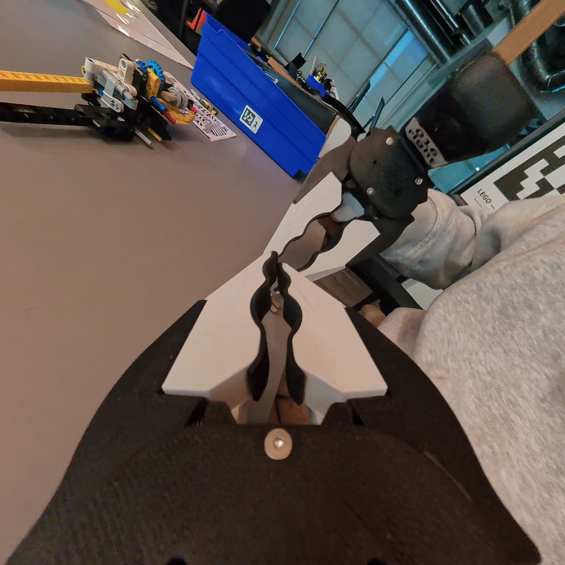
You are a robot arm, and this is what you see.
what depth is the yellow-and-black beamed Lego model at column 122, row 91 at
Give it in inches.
Approximately 8.3 inches.

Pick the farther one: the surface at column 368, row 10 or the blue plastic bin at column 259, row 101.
My answer is the surface at column 368, row 10.

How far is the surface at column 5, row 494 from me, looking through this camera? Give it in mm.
It's 81 millimeters away.

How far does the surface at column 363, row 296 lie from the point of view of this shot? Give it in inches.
About 16.3 inches from the camera.

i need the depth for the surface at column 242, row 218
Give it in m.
The camera is 0.287 meters from the surface at column 242, row 218.

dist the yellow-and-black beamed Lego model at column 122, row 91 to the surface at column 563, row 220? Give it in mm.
Around 427 millimeters, point to point.

